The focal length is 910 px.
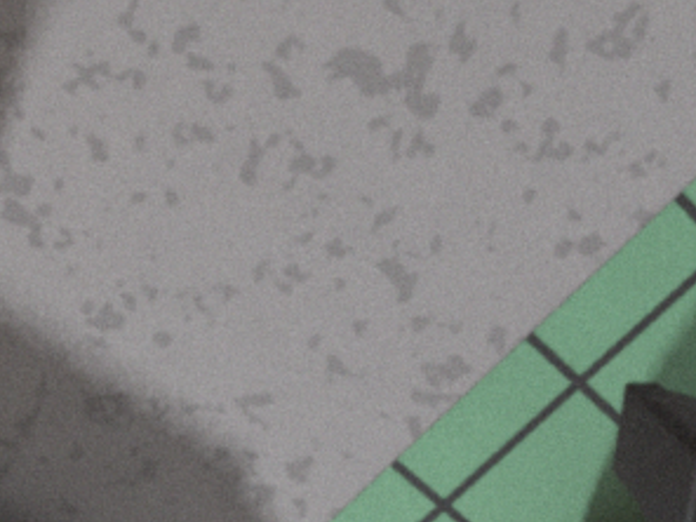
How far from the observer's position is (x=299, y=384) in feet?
0.475

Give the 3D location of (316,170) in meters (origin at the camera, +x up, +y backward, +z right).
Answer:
(0.013, -0.136, -0.005)

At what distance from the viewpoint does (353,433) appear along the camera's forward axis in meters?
0.148

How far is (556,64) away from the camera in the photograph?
0.136 m

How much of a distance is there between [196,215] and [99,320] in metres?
0.023

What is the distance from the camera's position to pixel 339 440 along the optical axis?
0.148 metres

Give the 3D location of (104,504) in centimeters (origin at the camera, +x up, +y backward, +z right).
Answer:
(-4.1, -14.7, -4.1)

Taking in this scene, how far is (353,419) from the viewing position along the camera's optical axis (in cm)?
14.8

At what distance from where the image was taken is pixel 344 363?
0.475 feet

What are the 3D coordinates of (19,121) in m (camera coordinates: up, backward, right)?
(0.020, -0.129, -0.048)

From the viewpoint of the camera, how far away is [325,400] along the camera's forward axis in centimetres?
14.6

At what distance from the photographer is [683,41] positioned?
0.138 metres

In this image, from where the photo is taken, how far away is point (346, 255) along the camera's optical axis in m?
0.140
